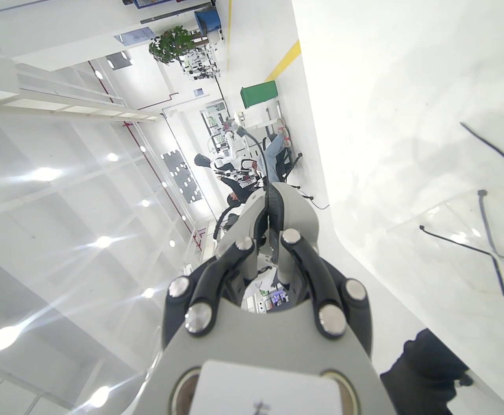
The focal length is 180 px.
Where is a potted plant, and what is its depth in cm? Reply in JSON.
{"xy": [175, 42], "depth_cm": 405.1}
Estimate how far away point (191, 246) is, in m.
6.371
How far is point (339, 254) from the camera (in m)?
2.272
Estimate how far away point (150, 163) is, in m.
6.106
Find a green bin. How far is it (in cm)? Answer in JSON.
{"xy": [256, 94], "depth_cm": 227.5}
